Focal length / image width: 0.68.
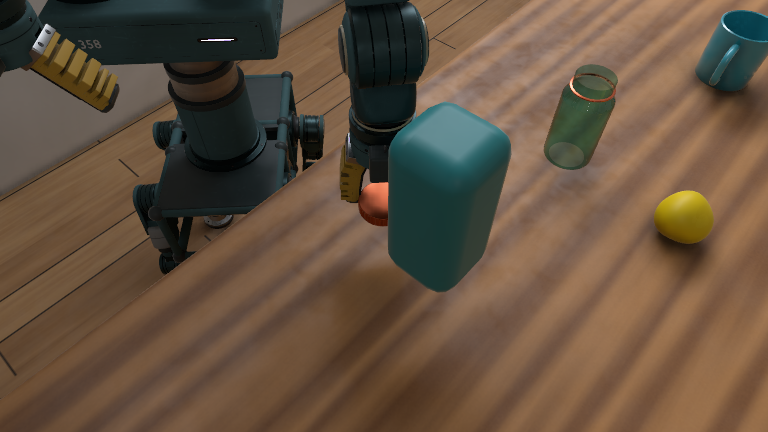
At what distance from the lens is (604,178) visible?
29.28 inches

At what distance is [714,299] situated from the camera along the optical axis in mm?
627

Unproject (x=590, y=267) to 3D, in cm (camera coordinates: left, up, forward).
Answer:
(-25.5, -6.4, 65.4)

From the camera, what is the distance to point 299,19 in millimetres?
2471

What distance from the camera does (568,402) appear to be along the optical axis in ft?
1.81

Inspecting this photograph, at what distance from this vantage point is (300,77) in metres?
2.24

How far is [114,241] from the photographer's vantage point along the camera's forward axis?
5.659ft

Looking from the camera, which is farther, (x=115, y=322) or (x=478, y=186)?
(x=115, y=322)

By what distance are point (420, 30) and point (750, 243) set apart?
527 millimetres

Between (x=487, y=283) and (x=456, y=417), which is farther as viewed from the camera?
(x=487, y=283)

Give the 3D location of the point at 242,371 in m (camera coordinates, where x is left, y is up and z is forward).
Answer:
(0.153, -0.168, 0.573)

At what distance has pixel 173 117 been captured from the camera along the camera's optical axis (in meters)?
2.09

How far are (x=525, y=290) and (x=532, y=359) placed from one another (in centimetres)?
8.7

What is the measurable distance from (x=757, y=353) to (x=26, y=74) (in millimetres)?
2006

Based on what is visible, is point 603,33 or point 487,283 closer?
point 487,283

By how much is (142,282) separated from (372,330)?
126.4 centimetres

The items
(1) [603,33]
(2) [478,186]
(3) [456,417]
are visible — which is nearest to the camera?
(2) [478,186]

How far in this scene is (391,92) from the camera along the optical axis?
1.644 ft

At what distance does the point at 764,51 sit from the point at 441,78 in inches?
19.07

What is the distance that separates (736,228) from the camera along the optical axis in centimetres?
69.0

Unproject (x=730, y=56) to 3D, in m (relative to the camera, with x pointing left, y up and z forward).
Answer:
(-0.515, 0.237, 0.786)

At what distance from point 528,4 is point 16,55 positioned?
2.836 feet

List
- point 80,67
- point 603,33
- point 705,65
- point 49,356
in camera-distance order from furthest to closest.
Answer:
point 49,356 > point 603,33 > point 705,65 > point 80,67
